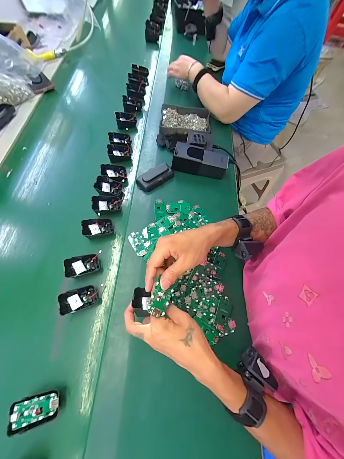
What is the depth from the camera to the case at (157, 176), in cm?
51.9
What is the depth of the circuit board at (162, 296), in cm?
29.2
